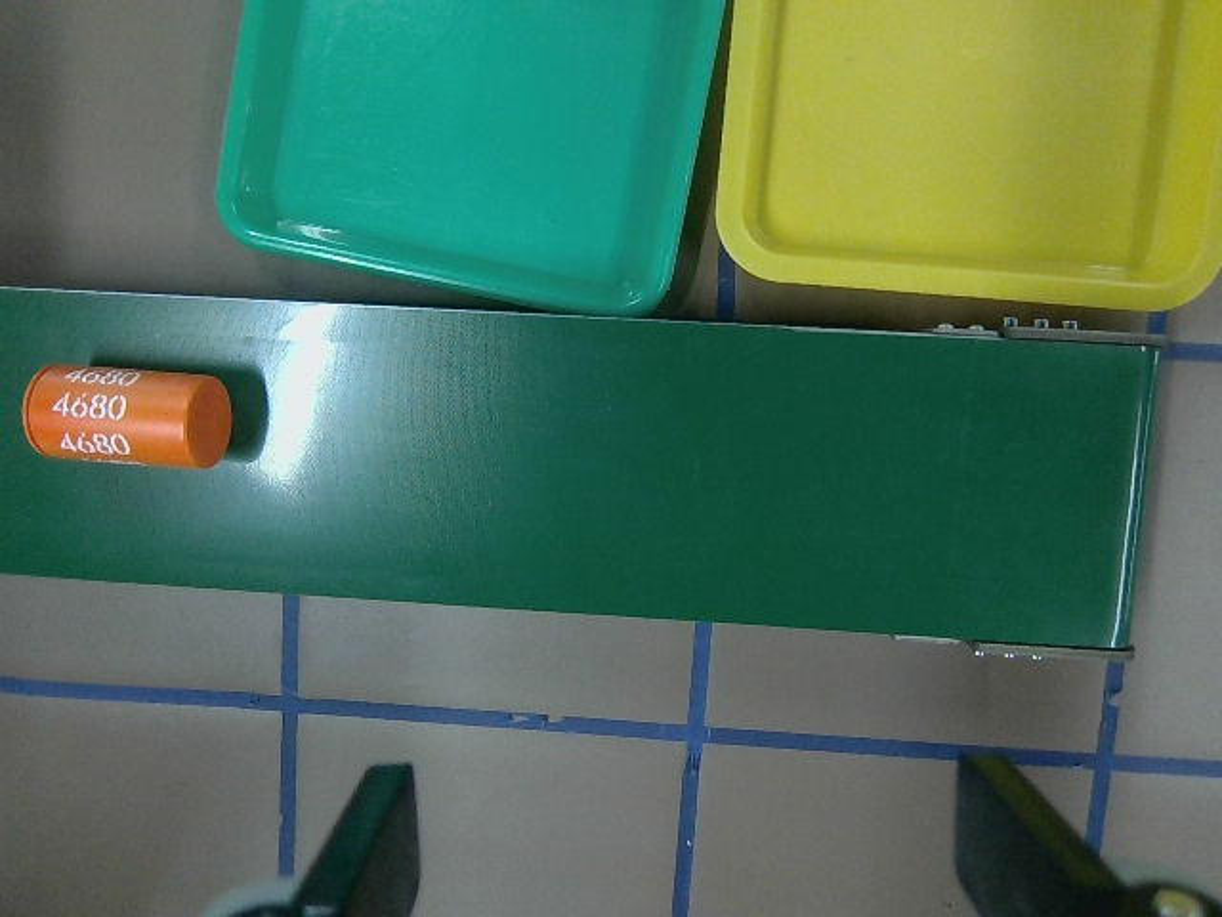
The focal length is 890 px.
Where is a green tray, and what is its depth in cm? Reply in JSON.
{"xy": [493, 148], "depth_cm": 49.5}
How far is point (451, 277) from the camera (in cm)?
47.9
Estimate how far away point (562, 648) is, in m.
0.527
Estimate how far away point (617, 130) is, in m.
0.490
